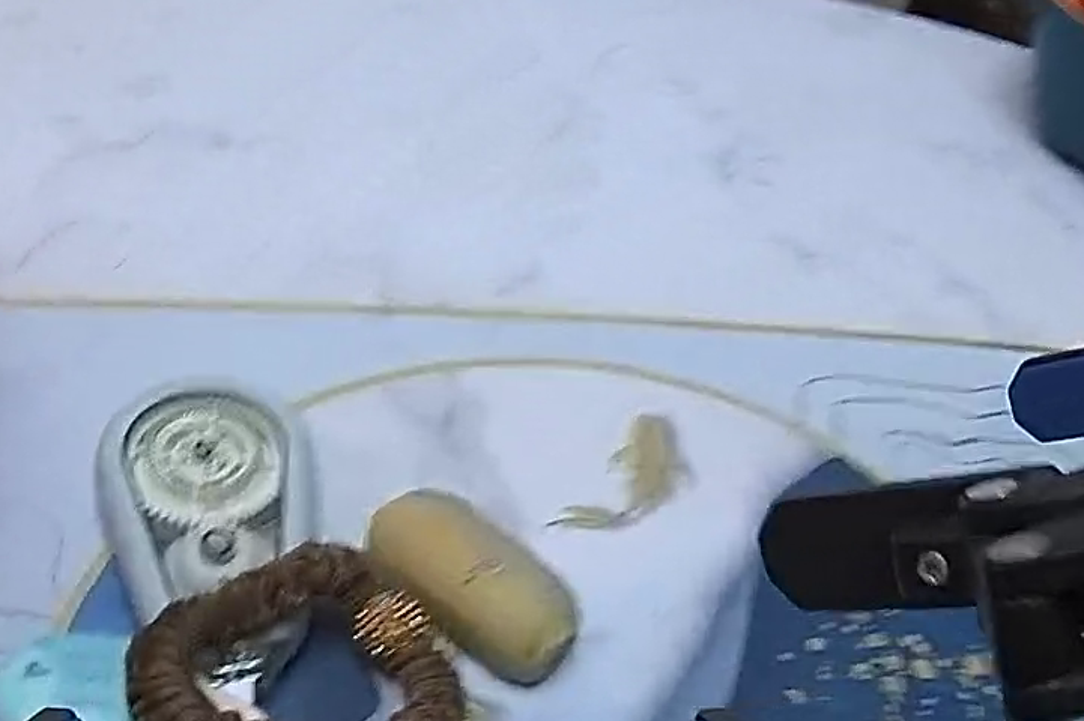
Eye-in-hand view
To bring the pale correction tape dispenser over to the beige capsule, does the robot need to move it down or up in the image? -> down
If the robot picked up the pale correction tape dispenser, which horizontal direction would it need to carry it to reach the beige capsule? -> right
Based on the image, is the beige capsule less than 4 cm across? -> yes
